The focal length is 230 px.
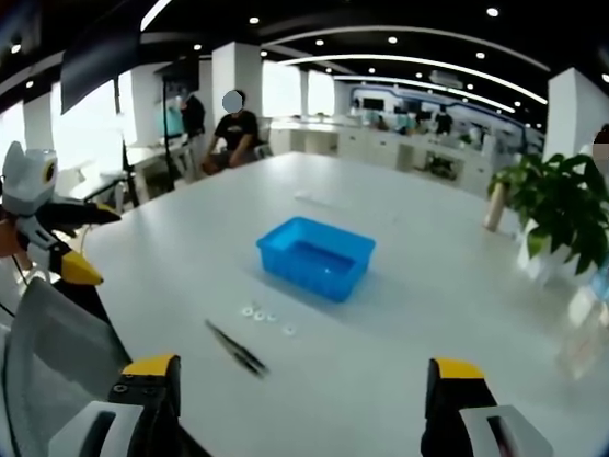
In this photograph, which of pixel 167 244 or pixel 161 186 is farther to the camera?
pixel 161 186

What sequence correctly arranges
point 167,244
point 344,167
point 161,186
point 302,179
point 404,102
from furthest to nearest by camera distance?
point 404,102
point 161,186
point 344,167
point 302,179
point 167,244

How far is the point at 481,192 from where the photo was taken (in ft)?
6.193

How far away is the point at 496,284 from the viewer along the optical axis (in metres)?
0.353

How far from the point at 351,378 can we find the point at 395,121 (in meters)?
5.191

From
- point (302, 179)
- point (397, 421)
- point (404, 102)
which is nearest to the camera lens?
point (397, 421)

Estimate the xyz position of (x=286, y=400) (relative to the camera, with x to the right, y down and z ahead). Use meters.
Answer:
(-0.019, 0.184, 0.200)

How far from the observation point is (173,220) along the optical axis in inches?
22.16

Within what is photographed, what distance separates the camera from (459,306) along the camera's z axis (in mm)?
314

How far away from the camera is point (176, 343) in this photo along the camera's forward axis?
0.825 feet

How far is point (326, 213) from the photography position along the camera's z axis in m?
0.600

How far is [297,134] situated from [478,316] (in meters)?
3.104

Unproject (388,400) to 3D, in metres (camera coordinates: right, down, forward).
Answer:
(0.095, 0.190, 0.194)

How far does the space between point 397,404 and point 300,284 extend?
23.1 cm

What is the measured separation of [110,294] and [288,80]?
17.462 ft

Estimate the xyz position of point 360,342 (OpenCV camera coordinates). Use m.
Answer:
(0.074, 0.147, 0.270)

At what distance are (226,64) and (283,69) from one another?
1677 mm

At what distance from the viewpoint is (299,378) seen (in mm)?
225

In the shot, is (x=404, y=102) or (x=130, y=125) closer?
(x=130, y=125)

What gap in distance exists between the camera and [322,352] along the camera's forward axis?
0.258m

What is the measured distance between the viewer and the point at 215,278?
0.371 metres

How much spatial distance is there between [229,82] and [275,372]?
12.876 feet

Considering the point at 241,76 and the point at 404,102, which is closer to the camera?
the point at 241,76
